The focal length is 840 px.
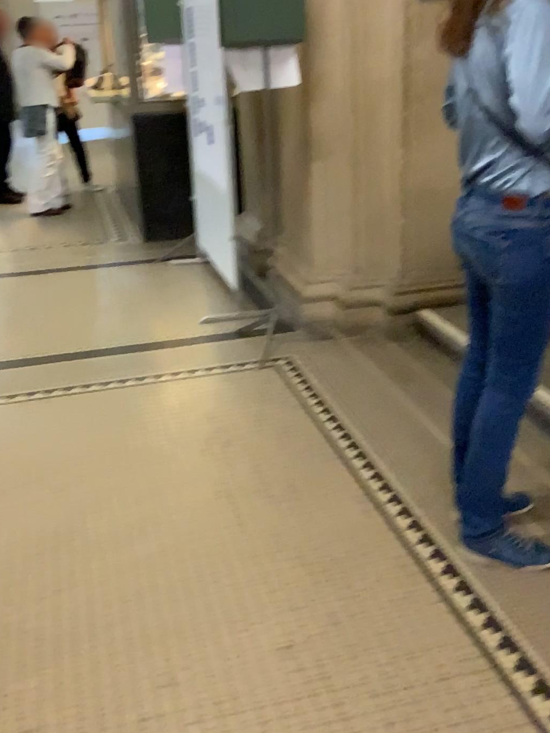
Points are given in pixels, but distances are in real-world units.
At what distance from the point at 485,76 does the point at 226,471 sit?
1647 millimetres

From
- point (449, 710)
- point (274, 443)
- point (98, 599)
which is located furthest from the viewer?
point (274, 443)

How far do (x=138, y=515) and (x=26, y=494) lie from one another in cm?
44

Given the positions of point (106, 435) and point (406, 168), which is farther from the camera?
point (406, 168)

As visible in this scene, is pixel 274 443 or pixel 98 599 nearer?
pixel 98 599

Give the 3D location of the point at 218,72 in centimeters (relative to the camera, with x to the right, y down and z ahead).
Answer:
(-27, -138, 389)

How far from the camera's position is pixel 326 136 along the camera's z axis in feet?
13.6

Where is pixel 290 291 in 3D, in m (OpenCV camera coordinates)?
(0.08, -0.40, 4.47)

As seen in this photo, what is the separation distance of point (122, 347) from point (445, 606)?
7.84 ft

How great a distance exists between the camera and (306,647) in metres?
2.17

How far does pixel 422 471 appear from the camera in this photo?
117 inches

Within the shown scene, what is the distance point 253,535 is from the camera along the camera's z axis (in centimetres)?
266

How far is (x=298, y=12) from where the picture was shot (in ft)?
12.3

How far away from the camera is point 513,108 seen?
194 centimetres

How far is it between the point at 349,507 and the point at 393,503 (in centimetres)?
15

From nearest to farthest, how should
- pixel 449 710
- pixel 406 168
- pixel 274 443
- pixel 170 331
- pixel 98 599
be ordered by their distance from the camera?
1. pixel 449 710
2. pixel 98 599
3. pixel 274 443
4. pixel 406 168
5. pixel 170 331

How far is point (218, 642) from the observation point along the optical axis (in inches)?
86.5

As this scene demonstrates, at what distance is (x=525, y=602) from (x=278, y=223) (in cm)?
287

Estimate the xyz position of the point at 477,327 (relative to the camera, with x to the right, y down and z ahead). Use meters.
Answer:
(0.56, -0.11, 2.33)

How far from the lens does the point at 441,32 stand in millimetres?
2102

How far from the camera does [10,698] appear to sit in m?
2.04

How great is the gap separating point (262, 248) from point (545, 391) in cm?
200

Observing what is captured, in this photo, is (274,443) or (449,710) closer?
(449,710)
